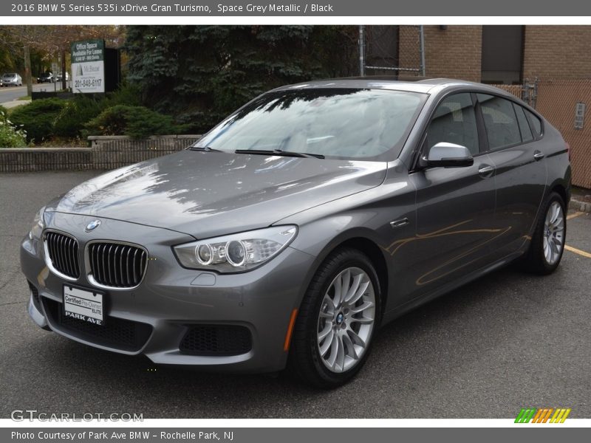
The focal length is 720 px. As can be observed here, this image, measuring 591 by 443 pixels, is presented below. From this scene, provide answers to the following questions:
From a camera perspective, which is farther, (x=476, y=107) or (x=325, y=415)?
(x=476, y=107)

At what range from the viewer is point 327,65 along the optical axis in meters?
14.8

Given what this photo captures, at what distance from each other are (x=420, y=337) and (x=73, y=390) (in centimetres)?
221

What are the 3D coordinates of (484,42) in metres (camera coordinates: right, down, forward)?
(4.42, -4.18, 16.70)

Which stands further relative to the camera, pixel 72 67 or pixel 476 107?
pixel 72 67

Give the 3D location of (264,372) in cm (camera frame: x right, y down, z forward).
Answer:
(-15, 74, 352)

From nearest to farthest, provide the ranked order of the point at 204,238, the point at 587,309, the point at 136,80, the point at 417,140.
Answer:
the point at 204,238 < the point at 417,140 < the point at 587,309 < the point at 136,80

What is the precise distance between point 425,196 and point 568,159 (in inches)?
102

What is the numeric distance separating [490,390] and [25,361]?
267 centimetres

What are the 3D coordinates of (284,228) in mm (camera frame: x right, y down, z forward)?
(-53, 35, 3523)

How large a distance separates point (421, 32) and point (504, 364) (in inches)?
478

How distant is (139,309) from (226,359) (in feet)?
1.58

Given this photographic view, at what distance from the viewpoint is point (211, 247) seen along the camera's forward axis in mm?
3406

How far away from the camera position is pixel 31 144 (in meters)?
13.9

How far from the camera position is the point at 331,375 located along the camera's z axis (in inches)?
149

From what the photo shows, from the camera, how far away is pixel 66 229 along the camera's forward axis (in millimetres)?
3779

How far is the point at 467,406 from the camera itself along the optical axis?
368cm

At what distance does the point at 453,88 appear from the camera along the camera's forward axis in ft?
16.8

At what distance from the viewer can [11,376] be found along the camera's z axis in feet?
13.1

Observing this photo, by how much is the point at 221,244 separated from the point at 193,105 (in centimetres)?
1102

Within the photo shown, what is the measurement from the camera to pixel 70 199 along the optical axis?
13.6 ft

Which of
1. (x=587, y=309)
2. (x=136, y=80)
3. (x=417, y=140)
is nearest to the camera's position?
(x=417, y=140)

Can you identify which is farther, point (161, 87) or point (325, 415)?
point (161, 87)
